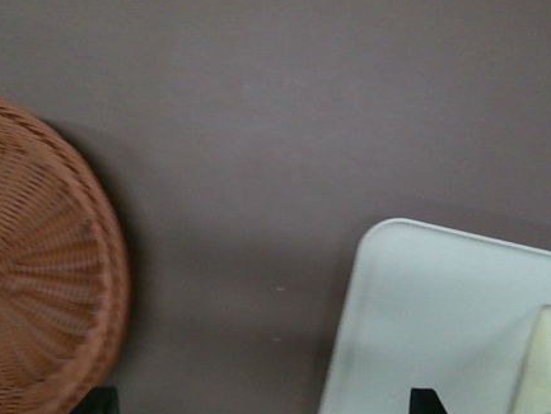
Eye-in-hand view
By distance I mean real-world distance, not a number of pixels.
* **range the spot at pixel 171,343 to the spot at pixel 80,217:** 13.3 centimeters.
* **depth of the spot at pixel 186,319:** 43.3 centimeters.
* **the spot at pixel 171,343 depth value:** 43.5 centimeters.
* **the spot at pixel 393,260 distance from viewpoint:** 41.1 centimeters.
